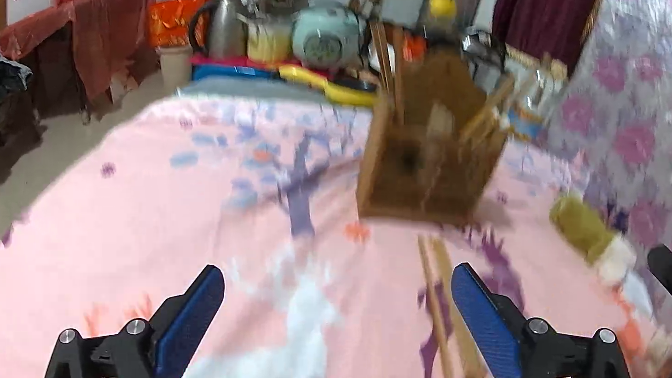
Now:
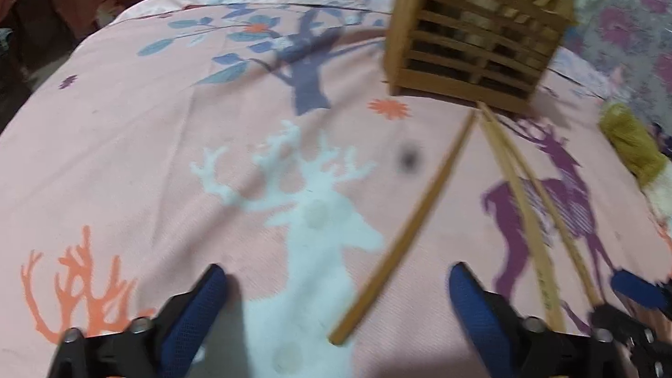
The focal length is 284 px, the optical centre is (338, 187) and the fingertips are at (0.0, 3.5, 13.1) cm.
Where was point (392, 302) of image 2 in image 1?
[350, 358]
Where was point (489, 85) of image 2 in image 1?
[437, 208]
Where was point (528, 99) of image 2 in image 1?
[469, 214]
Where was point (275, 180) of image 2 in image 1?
[280, 281]
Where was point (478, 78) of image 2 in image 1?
[426, 205]
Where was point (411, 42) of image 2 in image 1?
[374, 185]
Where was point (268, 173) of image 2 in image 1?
[275, 277]
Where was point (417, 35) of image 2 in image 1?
[379, 179]
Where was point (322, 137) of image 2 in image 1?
[309, 256]
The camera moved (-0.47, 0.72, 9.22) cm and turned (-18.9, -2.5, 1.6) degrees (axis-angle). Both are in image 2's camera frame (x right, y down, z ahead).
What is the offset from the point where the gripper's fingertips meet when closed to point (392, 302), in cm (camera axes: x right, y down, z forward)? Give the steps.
Match in image 1: (350, 358)
Lens distortion: too large to triangulate
Depth by eye: about 11.8 cm
Right of the camera: about 2.4 cm
Down from the camera: about 5.1 cm
From the fingertips = (right, down, depth) - fingertips = (2.4, 5.1, 11.8) - (0.0, 3.5, 13.1) = (2.4, 1.6, -1.3) cm
Between the fingers? maybe
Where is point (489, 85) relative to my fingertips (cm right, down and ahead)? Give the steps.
Match in image 1: (437, 208)
Lens distortion: too large to triangulate
Depth by eye: about 21.1 cm
Right of the camera: about 13.2 cm
Down from the camera: about -8.9 cm
From the fingertips = (right, down, depth) - fingertips = (13.2, -8.9, 21.1) - (0.0, 3.5, 13.1) = (13.2, -12.4, 8.0) cm
Between the fingers? no
